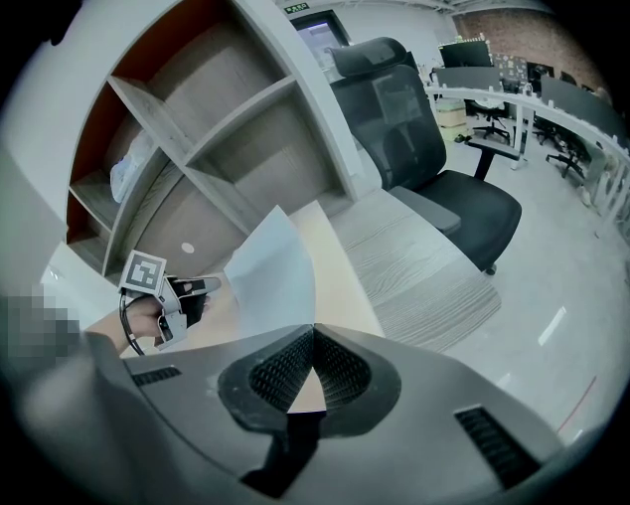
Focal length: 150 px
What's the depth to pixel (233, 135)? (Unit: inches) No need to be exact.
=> 11
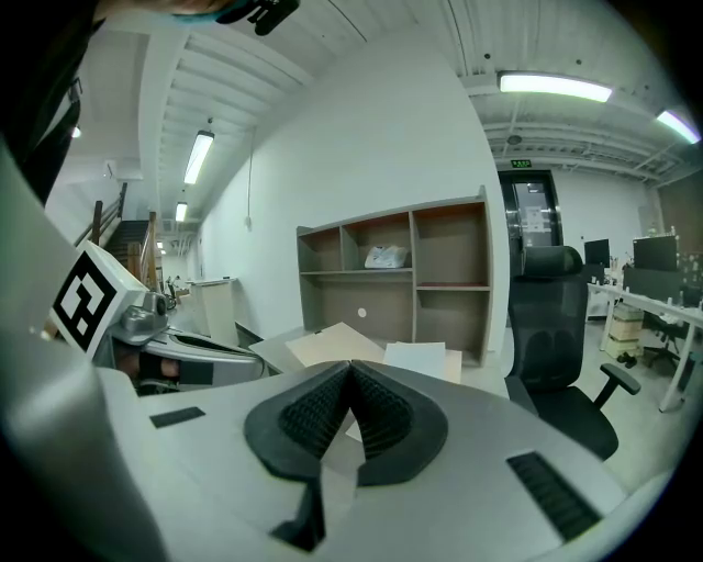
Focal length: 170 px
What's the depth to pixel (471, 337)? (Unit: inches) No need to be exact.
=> 22
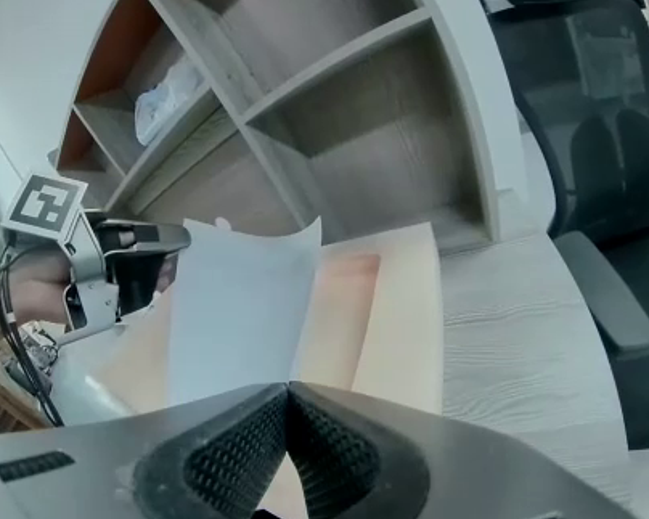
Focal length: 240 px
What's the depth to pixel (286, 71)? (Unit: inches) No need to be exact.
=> 13
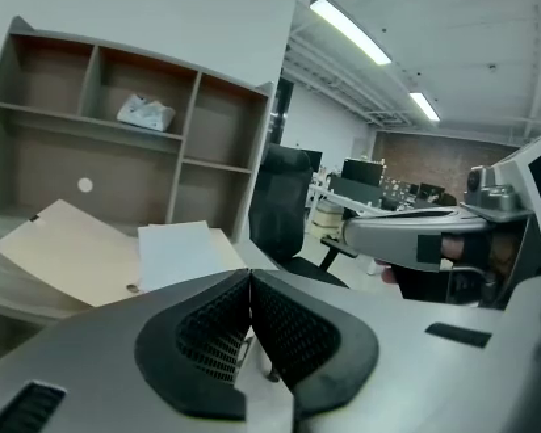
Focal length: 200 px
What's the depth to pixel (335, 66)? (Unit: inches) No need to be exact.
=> 99
